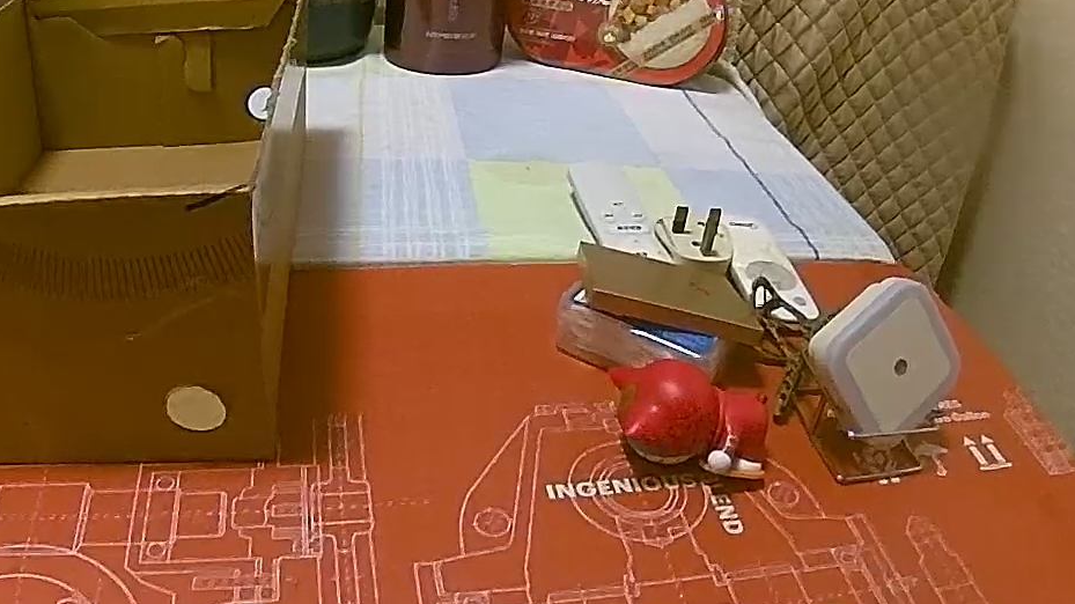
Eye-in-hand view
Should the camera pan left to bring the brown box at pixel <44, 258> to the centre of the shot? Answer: yes
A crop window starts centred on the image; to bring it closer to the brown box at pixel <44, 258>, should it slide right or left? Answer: left
